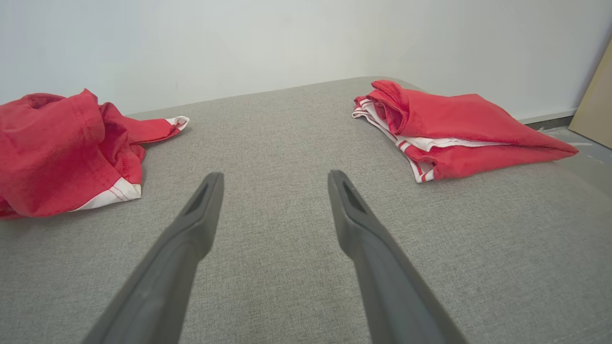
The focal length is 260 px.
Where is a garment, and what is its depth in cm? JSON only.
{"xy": [40, 152], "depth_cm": 20.9}
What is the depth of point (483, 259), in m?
0.189
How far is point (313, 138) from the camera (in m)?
0.316
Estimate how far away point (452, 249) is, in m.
0.197
